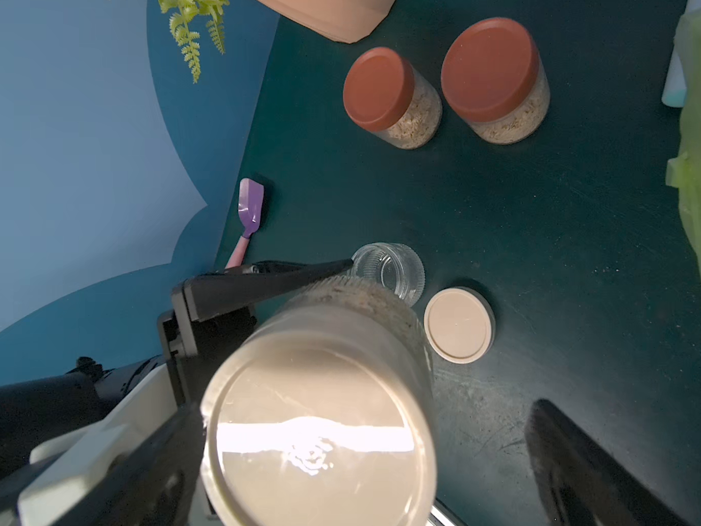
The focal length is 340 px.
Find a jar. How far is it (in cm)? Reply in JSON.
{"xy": [392, 102], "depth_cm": 35.6}
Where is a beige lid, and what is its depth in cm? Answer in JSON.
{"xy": [460, 326], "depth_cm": 39.3}
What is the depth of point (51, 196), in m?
0.529
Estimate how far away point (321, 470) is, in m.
0.108
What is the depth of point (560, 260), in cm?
35.6
